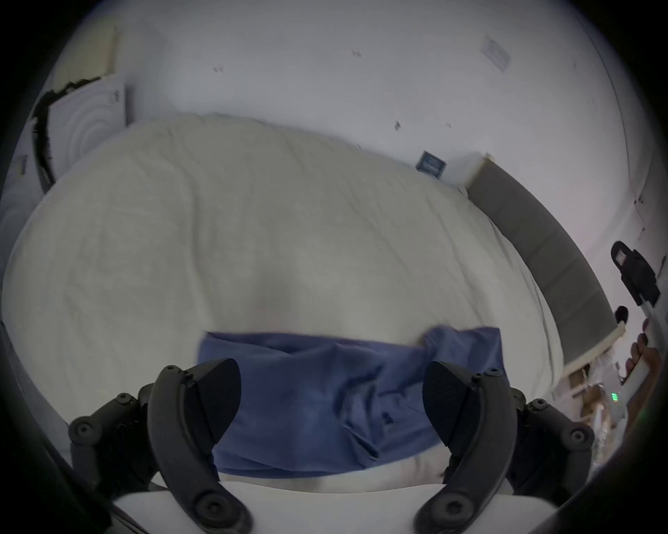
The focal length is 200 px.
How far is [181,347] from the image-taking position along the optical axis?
165 millimetres

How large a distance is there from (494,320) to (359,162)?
26.58 inches

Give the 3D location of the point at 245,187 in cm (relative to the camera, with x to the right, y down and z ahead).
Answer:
(-17.9, -16.4, 35.5)

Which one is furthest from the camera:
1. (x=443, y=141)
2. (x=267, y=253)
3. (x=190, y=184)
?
(x=443, y=141)

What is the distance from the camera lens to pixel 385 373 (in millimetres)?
213

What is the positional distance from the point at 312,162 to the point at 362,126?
0.580m

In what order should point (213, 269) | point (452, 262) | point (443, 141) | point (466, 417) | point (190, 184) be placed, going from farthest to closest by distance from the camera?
1. point (443, 141)
2. point (452, 262)
3. point (190, 184)
4. point (213, 269)
5. point (466, 417)

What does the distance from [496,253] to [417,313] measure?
1.929 ft

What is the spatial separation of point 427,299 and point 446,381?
29.1 cm

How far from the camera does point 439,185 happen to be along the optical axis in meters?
0.899

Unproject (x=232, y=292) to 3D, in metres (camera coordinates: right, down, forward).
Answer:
(-0.127, 0.031, 0.227)

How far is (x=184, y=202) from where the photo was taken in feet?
0.916

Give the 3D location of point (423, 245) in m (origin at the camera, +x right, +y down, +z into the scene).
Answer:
(0.213, -0.054, 0.443)

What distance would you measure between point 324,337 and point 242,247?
17.4 cm

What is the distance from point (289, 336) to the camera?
217 millimetres

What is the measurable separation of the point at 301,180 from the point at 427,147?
3.070 feet

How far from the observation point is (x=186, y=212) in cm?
26.8

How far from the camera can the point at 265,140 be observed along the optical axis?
55.0 centimetres

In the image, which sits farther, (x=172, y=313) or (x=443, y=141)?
(x=443, y=141)

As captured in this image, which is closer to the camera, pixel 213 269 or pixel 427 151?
pixel 213 269

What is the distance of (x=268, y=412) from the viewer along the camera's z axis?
0.154 m

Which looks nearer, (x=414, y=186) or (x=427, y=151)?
(x=414, y=186)

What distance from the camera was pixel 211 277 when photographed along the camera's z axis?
0.227 m
